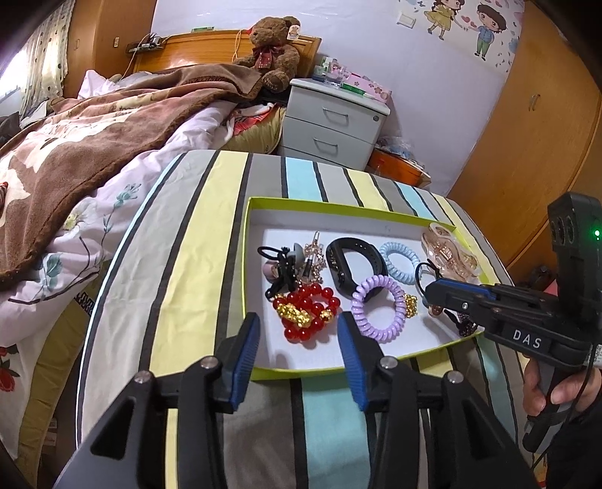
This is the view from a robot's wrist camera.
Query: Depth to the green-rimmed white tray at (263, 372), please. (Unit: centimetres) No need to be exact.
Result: 12 cm
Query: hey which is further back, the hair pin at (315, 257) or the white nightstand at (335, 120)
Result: the white nightstand
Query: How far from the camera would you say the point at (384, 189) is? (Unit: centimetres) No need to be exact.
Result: 36 cm
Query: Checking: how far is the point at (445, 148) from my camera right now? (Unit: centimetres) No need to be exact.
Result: 108 cm
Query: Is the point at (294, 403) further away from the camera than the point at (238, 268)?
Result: no
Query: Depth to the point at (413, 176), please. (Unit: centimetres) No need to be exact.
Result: 107 cm
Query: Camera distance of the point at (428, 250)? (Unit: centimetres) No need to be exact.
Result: 25 cm
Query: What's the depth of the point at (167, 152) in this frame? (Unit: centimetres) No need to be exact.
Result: 38 cm
